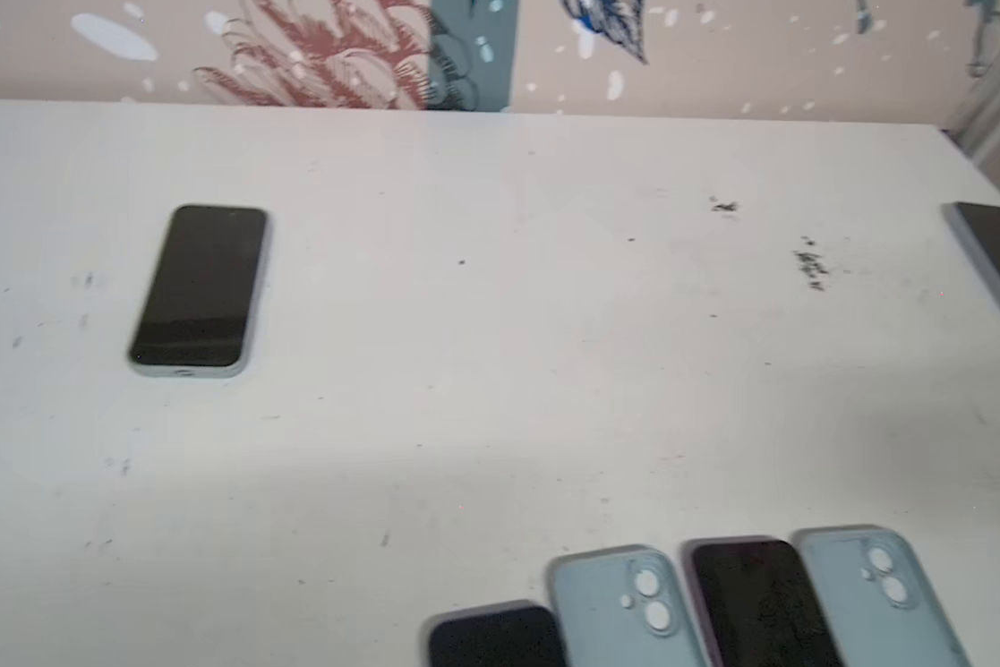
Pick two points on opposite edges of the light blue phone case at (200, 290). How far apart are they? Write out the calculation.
Actual span ≈ 7.3 cm
Edges: (151, 281), (255, 301)
Span in pixels = sqrt((255 - 151)^2 + (301 - 281)^2) = 106 px
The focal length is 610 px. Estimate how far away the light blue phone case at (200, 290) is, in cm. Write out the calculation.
Depth = focal length * actual span / span in pixels = 610 * 7.3 / 106 = 42.0 cm
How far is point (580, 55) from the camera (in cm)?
61.3
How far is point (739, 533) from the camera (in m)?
0.379
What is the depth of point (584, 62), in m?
0.618
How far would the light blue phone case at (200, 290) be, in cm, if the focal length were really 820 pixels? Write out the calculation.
Depth = focal length * actual span / span in pixels = 820 * 7.3 / 106 = 56.5 cm
